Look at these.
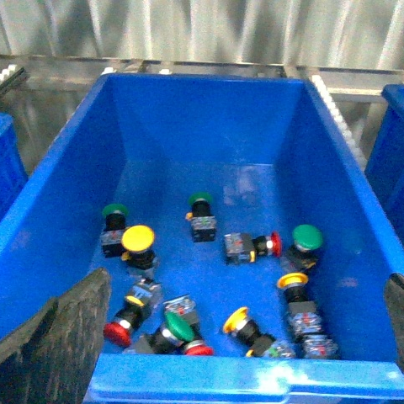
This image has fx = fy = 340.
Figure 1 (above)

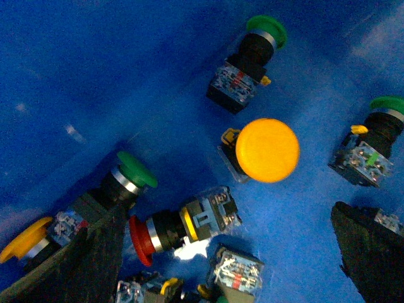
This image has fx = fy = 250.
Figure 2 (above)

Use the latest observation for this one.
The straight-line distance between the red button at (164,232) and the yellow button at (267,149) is 9.0 centimetres.
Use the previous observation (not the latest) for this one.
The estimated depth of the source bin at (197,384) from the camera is 19.6 centimetres.
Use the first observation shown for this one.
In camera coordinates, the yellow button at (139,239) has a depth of 42.7 centimetres.
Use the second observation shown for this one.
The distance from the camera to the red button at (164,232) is 17.4 centimetres.
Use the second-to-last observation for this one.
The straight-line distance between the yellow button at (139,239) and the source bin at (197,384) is 25.4 centimetres.
